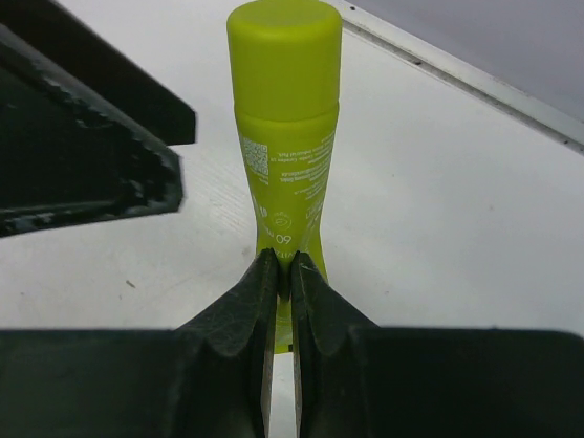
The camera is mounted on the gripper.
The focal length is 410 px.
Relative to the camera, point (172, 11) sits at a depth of 47.4 centimetres.
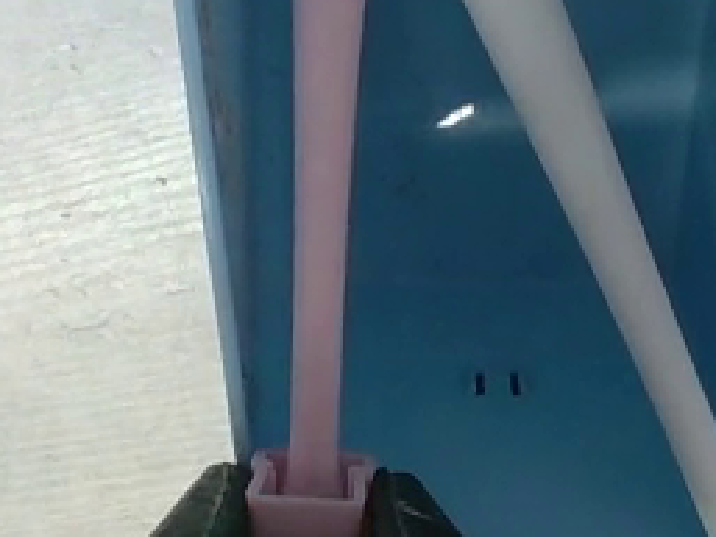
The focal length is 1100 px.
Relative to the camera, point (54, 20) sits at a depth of 18.9 centimetres.
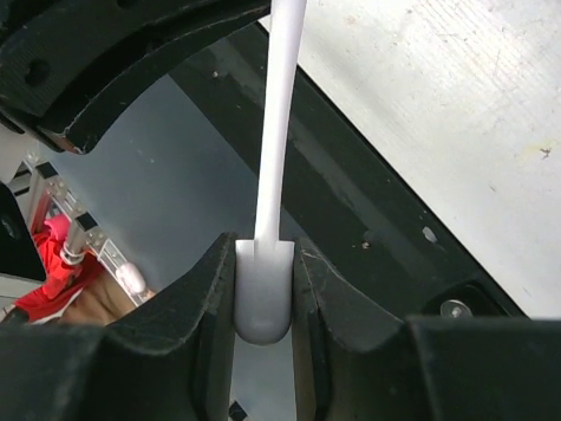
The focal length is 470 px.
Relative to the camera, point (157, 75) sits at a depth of 15.7 centimetres.
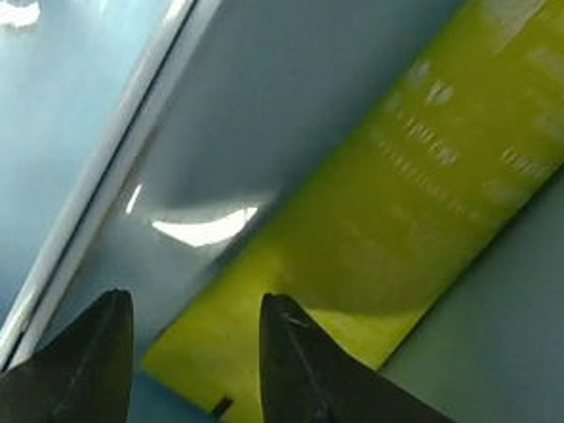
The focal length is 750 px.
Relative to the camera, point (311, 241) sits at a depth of 16.0 centimetres.
